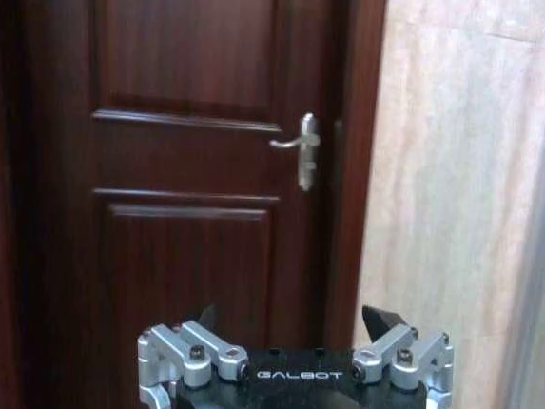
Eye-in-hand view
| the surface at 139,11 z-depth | 0.63 m |
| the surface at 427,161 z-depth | 0.71 m |
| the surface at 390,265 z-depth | 0.73 m |
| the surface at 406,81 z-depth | 0.67 m |
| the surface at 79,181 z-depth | 0.64 m |
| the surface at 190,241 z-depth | 0.69 m |
